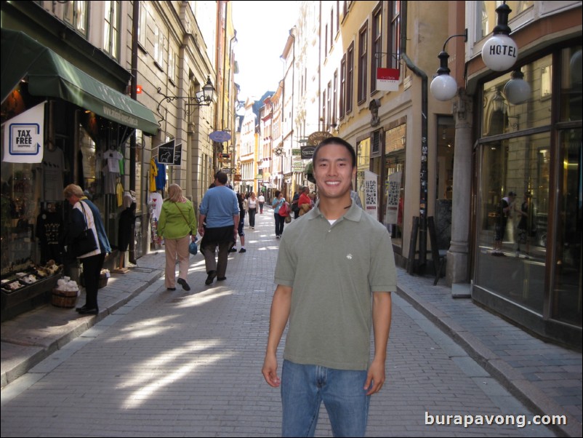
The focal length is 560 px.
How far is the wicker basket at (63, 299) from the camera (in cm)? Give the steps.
Opposite edges: (51, 297), (78, 297)
Physical size ≈ 36.6 cm
Size in pixels = 78 − 51 = 27 px
Distance from the camera = focal length × physical size / size in pixels = 560 × 36.6 / 27 = 759.1 cm
